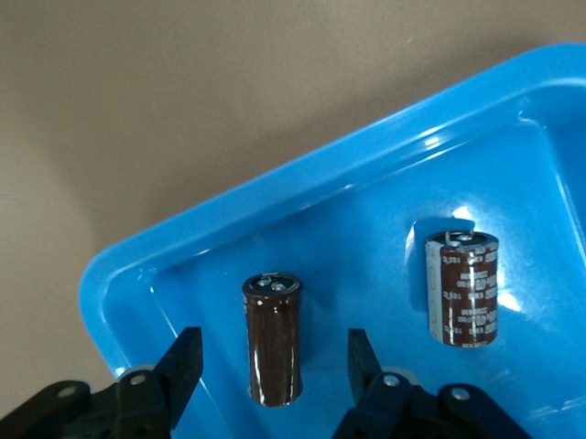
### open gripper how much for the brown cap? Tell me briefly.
Best guess: 25 millimetres.

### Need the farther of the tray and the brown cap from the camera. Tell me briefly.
The brown cap is further.

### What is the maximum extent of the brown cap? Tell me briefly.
around 67 millimetres

